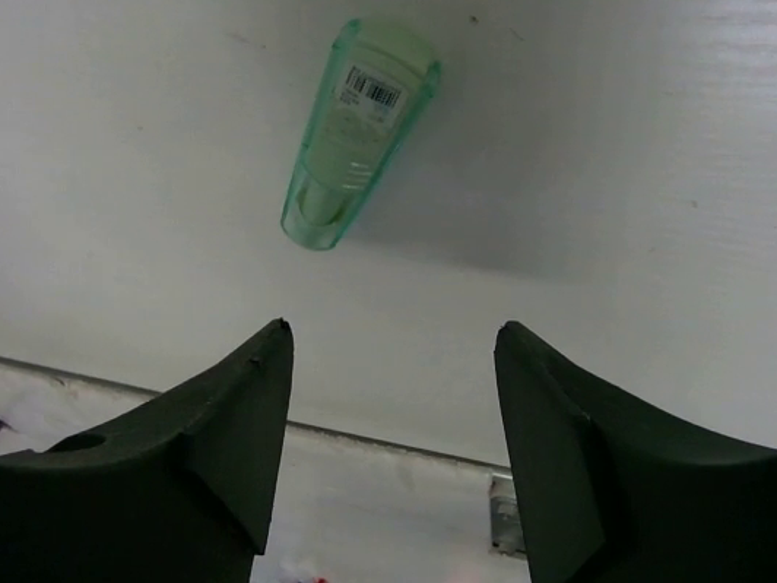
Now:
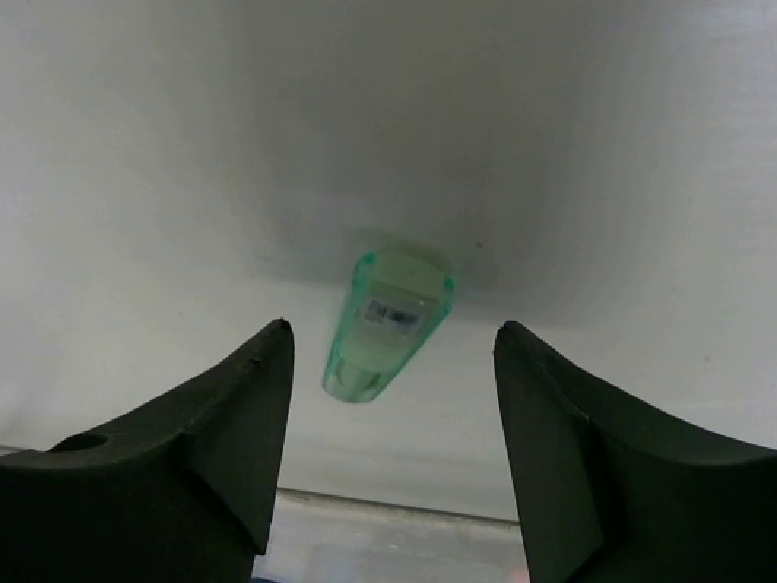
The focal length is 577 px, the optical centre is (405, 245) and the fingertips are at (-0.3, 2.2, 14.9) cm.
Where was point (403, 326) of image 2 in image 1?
[381, 110]
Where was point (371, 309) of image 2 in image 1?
[349, 82]
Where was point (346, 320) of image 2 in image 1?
[319, 108]
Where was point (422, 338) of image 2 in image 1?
[399, 133]
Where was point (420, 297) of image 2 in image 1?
[403, 65]
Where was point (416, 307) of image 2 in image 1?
[398, 80]
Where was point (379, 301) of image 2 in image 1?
[358, 68]
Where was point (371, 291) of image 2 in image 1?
[351, 56]
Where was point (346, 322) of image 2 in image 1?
[319, 110]
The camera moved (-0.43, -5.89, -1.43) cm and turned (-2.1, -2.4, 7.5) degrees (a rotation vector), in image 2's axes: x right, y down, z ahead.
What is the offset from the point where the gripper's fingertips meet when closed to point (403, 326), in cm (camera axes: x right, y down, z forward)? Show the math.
Match in image 1: (381, 110)
Lens distortion: small
Without the rotation = (381, 110) rotated by (2.1, 2.4, -7.5) degrees = (386, 91)
Disparity in y = 91 − 326 = -235 px
Pixels from centre = 91 − 245 = -154 px
Depth = (focal length × move down − pixels from centre × move ahead) / disparity = (577 × (-5.89) − (-154) × (-1.43)) / (-235) = (-3398.53 − 220.22) / (-235) = -3618.75 / (-235) = 15.4 cm
Right of the camera = (x − centre x) × depth / focal length = (403 − 405) × 15.4 / 577 = -0.1 cm
Down from the camera = (y − centre y) × depth / focal length = (326 − 245) × 15.4 / 577 = 2.2 cm
From the fingertips = (right, down, depth) − fingertips = (-0.1, 2.2, 15.4) − (-0.3, 2.2, 14.9) = (0.2, 0.0, 0.5) cm
Would the fingertips close on that exact spot? yes
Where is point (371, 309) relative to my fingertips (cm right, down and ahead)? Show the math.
Match in image 1: (349, 82)
Lens distortion: small
Without the rotation = (349, 82) rotated by (2.1, 2.4, -7.5) degrees = (350, 67)
Disparity in y = 67 − 309 = -242 px
Pixels from centre = 67 − 245 = -178 px
Depth = (focal length × move down − pixels from centre × move ahead) / disparity = (577 × (-5.89) − (-178) × (-1.43)) / (-242) = (-3398.53 − 254.54) / (-242) = -3653.07 / (-242) = 15.1 cm
Right of the camera = (x − centre x) × depth / focal length = (371 − 405) × 15.1 / 577 = -0.9 cm
Down from the camera = (y − centre y) × depth / focal length = (309 − 245) × 15.1 / 577 = 1.7 cm
From the fingertips = (right, down, depth) − fingertips = (-0.9, 1.7, 15.1) − (-0.3, 2.2, 14.9) = (-0.6, -0.5, 0.2) cm
Would the fingertips close on that exact spot? maybe
